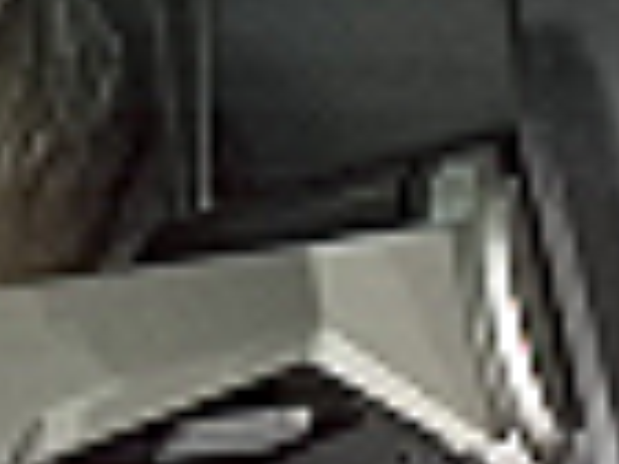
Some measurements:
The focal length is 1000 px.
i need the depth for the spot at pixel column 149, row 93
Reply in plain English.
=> The estimated depth of the spot at pixel column 149, row 93 from the camera is 19.9 inches.
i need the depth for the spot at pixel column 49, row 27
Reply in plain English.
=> The estimated depth of the spot at pixel column 49, row 27 from the camera is 15.9 inches.
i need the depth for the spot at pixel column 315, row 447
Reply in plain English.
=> The estimated depth of the spot at pixel column 315, row 447 from the camera is 10.6 inches.
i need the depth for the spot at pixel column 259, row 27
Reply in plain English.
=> The estimated depth of the spot at pixel column 259, row 27 from the camera is 20.1 inches.
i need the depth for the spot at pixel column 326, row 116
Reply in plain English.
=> The estimated depth of the spot at pixel column 326, row 116 from the camera is 19.2 inches.
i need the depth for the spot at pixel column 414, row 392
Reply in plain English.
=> The estimated depth of the spot at pixel column 414, row 392 from the camera is 12.0 inches.
